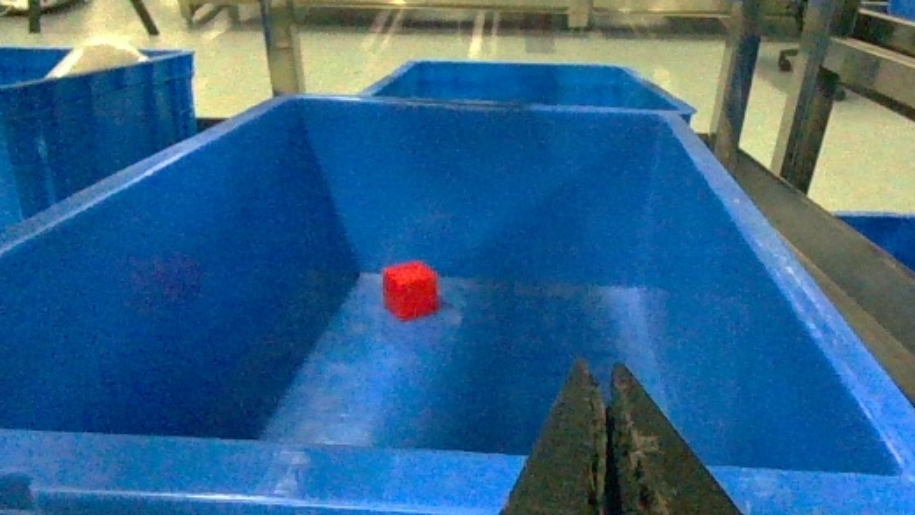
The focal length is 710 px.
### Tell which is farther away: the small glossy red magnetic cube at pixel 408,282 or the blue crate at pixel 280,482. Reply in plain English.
It would be the small glossy red magnetic cube.

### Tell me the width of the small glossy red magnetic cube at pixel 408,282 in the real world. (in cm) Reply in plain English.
Somewhere near 4.6 cm.

